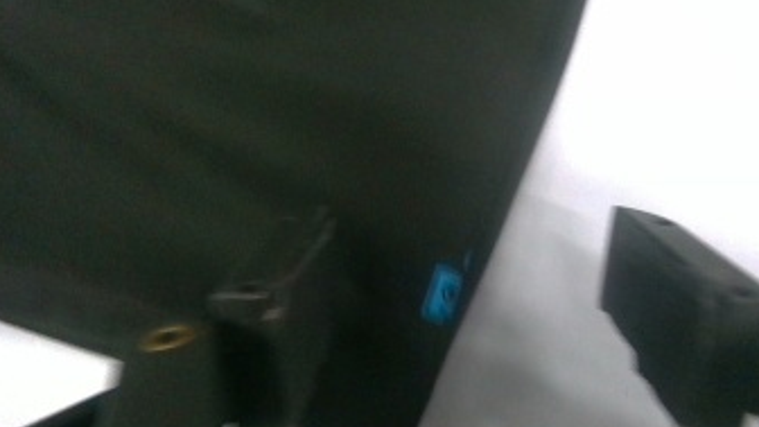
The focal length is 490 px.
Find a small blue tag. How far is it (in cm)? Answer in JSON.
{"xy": [446, 290], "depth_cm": 12.1}
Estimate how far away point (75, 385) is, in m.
0.12
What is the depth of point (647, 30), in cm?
15.4
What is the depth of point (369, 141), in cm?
12.1
